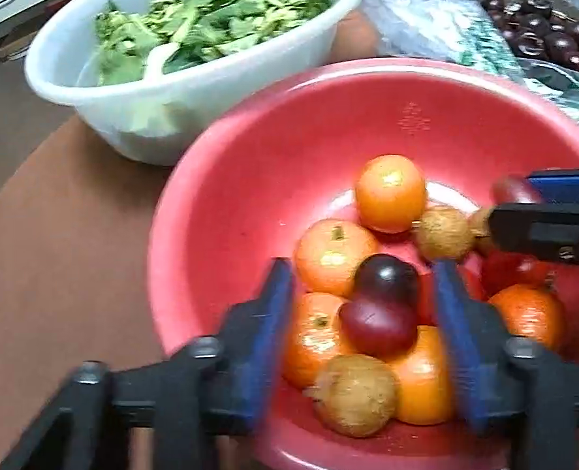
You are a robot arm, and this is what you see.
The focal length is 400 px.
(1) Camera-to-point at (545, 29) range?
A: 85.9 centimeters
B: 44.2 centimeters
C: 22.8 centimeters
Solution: C
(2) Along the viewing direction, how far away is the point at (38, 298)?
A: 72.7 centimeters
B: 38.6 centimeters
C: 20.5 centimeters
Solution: C
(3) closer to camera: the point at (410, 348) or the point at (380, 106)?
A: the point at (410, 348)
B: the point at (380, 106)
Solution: A
